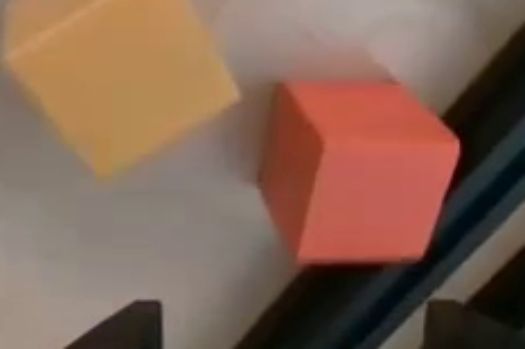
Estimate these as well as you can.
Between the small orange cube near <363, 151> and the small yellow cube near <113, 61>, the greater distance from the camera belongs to the small orange cube.
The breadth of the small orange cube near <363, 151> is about 42 mm.
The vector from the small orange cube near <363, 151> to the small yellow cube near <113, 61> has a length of 54 mm.
